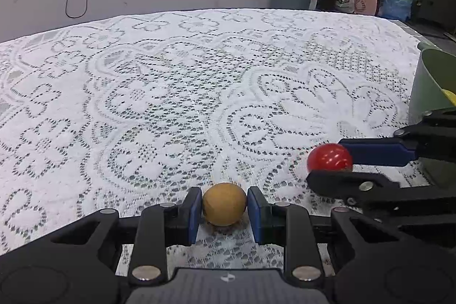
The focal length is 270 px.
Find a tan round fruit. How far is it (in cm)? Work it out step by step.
Position in the image: (225, 203)
Edge pixels: (224, 182), (224, 227)
Apparent span = 227 − 182 = 45 px
Physical span ≈ 2.6 cm
Distance = focal length × physical span ÷ apparent span = 270 × 2.6 ÷ 45 = 15.6 cm
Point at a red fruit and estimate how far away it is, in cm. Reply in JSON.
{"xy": [328, 156], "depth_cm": 16.3}
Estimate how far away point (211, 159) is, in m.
0.203
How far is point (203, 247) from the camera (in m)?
0.153
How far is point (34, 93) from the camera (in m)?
0.241
